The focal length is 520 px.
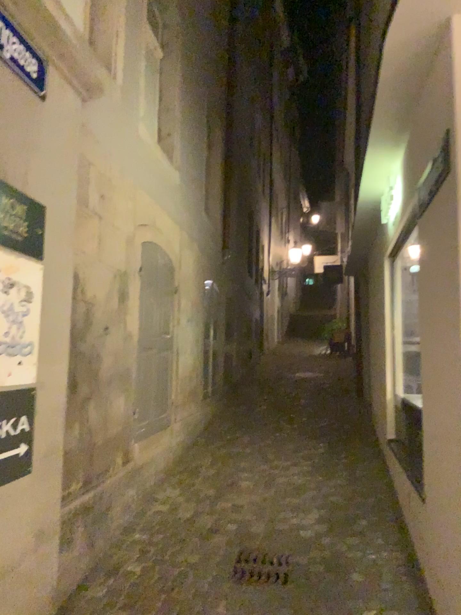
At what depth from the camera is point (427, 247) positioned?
275cm

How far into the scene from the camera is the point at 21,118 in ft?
7.72

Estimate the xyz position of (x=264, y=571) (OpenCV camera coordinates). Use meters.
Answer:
(0.22, 1.74, 3.31)

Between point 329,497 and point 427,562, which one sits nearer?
point 427,562

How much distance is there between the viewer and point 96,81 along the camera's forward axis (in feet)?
10.1

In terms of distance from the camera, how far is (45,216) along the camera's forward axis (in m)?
2.59

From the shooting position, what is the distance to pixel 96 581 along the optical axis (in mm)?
3121

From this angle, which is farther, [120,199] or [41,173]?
[120,199]

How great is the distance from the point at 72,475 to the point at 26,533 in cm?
66

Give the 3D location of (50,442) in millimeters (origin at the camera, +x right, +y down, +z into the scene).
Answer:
(-924, 728, 2658)

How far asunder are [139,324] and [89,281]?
118cm

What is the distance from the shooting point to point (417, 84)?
9.09 ft

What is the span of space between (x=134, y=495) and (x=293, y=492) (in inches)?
55.1

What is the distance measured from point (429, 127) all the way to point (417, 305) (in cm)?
96

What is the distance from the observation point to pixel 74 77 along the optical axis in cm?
283

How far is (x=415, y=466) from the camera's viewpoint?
11.9 feet

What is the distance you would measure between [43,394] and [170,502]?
2.19 meters

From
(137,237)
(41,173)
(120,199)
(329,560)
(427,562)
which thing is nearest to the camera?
(41,173)

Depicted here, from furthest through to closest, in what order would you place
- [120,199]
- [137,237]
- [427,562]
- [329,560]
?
[137,237] → [120,199] → [329,560] → [427,562]

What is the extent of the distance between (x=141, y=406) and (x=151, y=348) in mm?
551

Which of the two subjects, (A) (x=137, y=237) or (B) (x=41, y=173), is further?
(A) (x=137, y=237)

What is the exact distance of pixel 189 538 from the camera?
3.72 meters

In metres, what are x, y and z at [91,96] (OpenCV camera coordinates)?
(-0.83, -1.22, 3.08)
